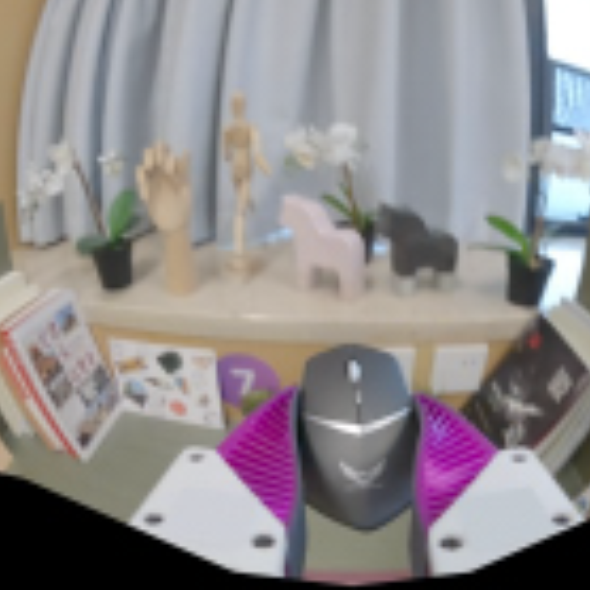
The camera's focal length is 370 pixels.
please estimate depth for the surface at (x=273, y=103)
79.3 cm
Which of the surface at (x=286, y=367) and the surface at (x=558, y=447) is at the greater distance from the camera?
The surface at (x=286, y=367)
Depth estimate for the surface at (x=218, y=324), please.
56.3 cm
how far between the surface at (x=112, y=435) and the surface at (x=426, y=57)
103.5 cm
From the camera's point of view, is the surface at (x=299, y=222) or the surface at (x=426, y=57) farther away?
The surface at (x=426, y=57)
The surface at (x=558, y=447) from the surface at (x=273, y=103), distance?
88.9 cm
